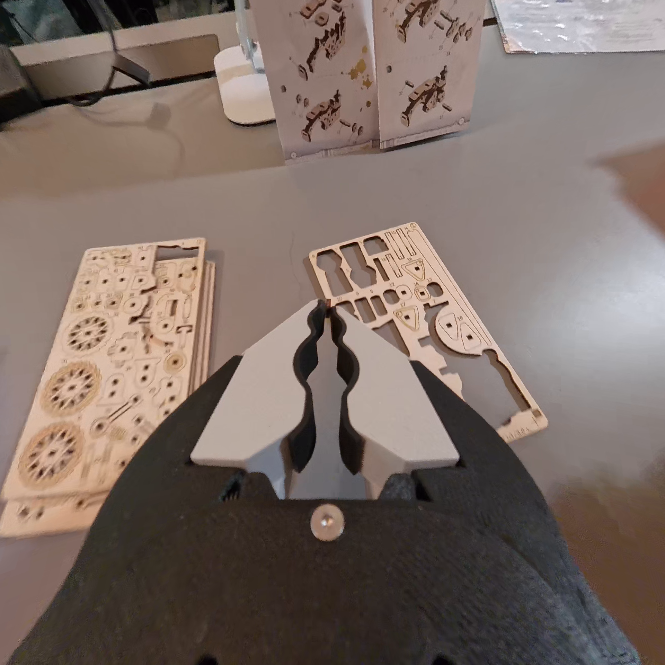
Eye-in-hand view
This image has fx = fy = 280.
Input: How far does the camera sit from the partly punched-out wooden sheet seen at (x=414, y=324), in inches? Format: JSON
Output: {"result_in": 7.4}
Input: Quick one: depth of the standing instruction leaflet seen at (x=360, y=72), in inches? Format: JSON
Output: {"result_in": 8.8}
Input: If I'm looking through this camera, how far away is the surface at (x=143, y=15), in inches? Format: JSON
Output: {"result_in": 56.6}
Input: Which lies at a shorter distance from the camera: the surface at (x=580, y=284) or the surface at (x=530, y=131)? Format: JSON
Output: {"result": "surface at (x=580, y=284)"}
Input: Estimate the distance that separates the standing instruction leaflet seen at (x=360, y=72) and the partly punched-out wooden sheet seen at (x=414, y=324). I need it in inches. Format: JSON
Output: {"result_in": 8.2}
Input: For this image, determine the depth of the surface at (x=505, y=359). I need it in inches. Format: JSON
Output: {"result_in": 6.8}
